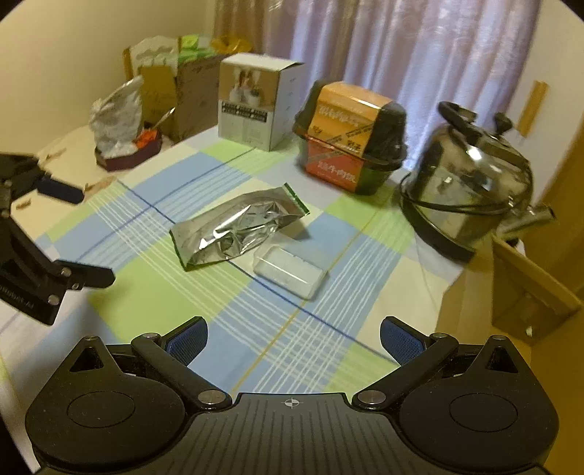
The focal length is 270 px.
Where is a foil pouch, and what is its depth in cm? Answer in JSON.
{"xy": [238, 225], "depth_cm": 33.9}
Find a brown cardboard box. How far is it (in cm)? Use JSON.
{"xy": [193, 91], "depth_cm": 102.5}
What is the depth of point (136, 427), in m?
0.041
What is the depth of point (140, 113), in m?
0.941
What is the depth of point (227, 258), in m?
0.356
